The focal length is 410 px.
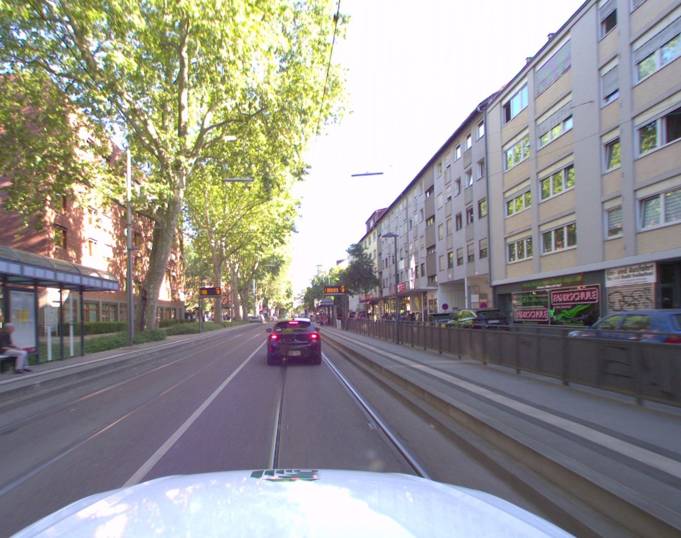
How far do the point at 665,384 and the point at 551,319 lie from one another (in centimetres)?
1887

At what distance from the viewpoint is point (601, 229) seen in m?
19.9

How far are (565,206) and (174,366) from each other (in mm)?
19807

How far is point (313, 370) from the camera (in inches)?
441

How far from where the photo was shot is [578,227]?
21.2m

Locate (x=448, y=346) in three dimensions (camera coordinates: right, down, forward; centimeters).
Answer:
(301, 224, 1232)

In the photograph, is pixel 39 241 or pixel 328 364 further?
pixel 39 241

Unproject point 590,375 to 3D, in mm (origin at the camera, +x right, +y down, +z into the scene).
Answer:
(3731, 1654, 6832)

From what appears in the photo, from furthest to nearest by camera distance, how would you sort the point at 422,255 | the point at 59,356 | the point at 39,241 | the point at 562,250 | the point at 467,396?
the point at 422,255 → the point at 39,241 → the point at 562,250 → the point at 59,356 → the point at 467,396

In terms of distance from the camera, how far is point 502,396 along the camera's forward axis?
6033 mm

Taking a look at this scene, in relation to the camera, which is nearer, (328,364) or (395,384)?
(395,384)

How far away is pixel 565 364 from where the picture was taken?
23.9ft

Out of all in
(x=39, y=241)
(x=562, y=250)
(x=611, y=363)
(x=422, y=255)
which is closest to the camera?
(x=611, y=363)

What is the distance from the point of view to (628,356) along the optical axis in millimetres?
6122

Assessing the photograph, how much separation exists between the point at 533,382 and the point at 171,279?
64.3 meters

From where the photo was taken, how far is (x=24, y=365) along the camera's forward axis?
8746mm

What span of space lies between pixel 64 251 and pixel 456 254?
32668mm

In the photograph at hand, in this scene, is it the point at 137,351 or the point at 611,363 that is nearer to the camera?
the point at 611,363

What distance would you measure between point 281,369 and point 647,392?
8109 millimetres

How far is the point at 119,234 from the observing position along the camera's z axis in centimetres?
4406

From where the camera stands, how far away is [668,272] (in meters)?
17.4

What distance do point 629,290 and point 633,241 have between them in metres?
1.95

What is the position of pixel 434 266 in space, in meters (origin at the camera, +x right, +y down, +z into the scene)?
(8.37, -0.07, 40.72)
